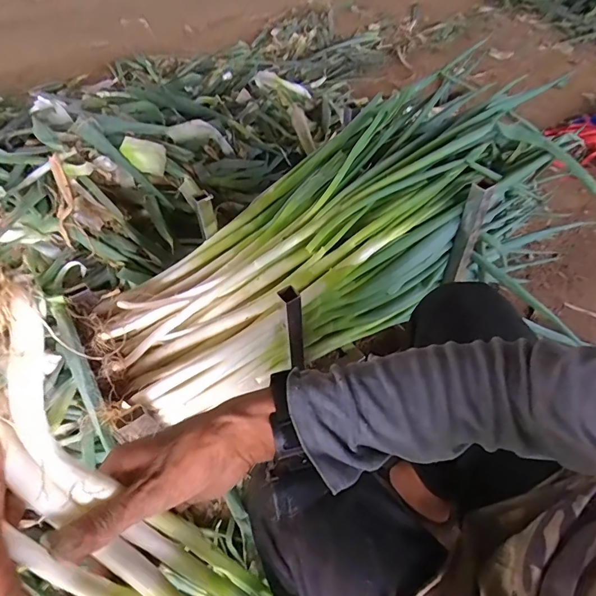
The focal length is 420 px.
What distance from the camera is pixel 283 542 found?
16.29 inches

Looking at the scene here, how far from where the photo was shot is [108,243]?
3.141ft

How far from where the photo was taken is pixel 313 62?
1.907 m

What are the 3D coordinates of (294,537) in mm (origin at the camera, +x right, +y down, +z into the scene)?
(-3, 233, 405)

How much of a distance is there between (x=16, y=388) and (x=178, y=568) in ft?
0.689

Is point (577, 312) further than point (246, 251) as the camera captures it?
Yes

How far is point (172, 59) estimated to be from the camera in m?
2.041

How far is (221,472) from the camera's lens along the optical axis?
31.1 centimetres

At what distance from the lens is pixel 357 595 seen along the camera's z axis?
0.380m

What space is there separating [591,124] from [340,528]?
4.597ft

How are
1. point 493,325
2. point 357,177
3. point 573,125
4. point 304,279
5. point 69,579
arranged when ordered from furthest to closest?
point 573,125 > point 357,177 > point 304,279 > point 493,325 > point 69,579

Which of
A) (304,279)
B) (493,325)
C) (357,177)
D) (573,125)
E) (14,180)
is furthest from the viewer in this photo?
(573,125)

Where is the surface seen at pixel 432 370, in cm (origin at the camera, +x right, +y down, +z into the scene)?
(10.9, 5.9, 33.9)

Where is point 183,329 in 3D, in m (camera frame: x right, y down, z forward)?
(-0.177, 0.049, 0.644)

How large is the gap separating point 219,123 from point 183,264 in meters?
0.797

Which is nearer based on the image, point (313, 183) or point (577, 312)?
point (313, 183)

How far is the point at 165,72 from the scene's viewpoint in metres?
1.940

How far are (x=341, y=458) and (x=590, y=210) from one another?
119.7cm

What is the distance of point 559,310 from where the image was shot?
997 mm

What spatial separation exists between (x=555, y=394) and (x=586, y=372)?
0.025 metres

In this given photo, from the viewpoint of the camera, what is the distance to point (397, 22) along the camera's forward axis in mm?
2240

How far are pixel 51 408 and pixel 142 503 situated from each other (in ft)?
2.168

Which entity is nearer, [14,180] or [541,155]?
[541,155]
